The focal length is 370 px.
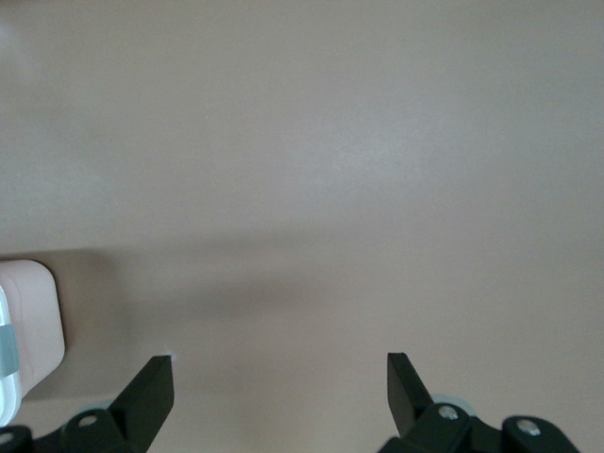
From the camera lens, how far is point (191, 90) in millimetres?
575

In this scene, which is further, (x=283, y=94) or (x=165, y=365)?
(x=283, y=94)

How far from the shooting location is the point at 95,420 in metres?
0.105

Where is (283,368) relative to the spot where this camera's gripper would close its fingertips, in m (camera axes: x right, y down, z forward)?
(-0.024, 0.179, 0.456)

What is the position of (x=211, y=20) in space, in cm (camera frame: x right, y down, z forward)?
(-14.3, -32.3, 56.3)

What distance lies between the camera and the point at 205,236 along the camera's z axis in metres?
0.599

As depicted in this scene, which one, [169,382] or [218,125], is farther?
[218,125]

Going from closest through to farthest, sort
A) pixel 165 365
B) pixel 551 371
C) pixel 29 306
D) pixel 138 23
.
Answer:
pixel 165 365
pixel 29 306
pixel 138 23
pixel 551 371

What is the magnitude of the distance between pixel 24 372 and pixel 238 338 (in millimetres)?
301

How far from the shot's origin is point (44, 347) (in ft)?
1.826

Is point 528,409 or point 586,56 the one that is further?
point 528,409

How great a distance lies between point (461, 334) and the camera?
0.605 m

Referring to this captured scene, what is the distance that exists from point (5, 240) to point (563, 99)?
0.933 m

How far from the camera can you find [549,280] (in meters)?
0.591

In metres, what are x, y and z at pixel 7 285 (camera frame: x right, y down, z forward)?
(-0.405, 0.078, 0.493)

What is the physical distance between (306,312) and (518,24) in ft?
1.834

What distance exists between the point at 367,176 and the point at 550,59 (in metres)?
0.330

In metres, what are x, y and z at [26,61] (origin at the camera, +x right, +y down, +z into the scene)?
(-0.441, -0.264, 0.576)

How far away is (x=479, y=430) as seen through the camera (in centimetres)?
10.2

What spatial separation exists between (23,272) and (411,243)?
599 millimetres

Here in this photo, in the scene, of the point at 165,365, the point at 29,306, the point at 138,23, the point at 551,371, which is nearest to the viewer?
the point at 165,365

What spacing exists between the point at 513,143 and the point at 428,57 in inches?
7.50

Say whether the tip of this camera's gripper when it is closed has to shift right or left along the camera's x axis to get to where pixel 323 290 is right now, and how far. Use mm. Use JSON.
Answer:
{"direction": "right", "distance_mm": 42}

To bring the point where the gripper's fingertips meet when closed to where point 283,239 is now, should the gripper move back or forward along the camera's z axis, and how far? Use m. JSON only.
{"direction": "forward", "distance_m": 0.432}

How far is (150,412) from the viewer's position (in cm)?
13.2

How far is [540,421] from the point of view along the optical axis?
99 mm

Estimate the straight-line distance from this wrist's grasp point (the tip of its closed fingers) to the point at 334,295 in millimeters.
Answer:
447
